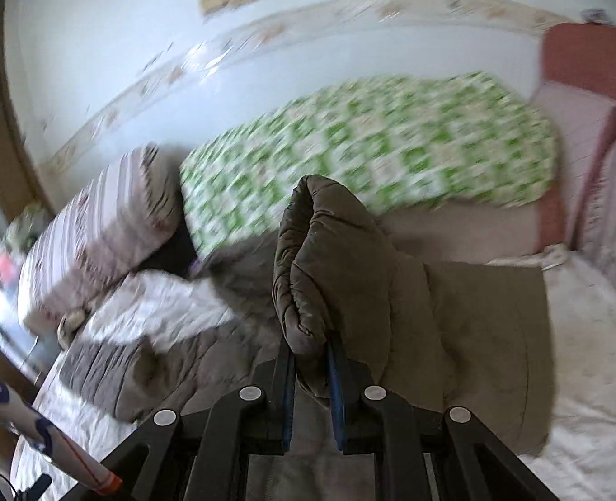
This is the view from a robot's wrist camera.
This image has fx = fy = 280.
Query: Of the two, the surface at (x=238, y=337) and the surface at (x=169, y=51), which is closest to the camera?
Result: The surface at (x=238, y=337).
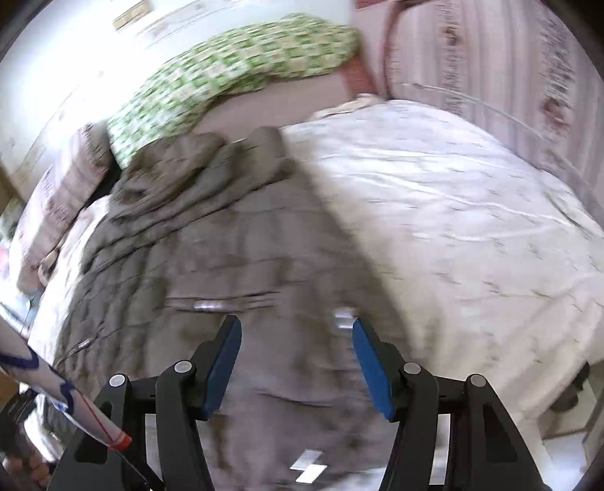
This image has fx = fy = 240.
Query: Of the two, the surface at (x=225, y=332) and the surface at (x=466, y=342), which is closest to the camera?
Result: The surface at (x=225, y=332).
